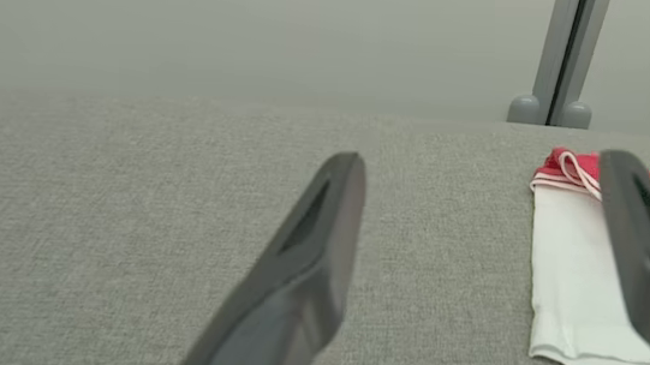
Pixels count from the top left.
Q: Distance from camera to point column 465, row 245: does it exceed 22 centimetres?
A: yes
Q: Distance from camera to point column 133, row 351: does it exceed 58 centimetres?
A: no
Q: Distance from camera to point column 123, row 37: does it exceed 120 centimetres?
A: no
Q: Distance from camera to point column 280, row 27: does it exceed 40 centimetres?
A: yes
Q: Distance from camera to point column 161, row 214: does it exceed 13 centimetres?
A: yes
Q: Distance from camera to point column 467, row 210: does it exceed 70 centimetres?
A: no
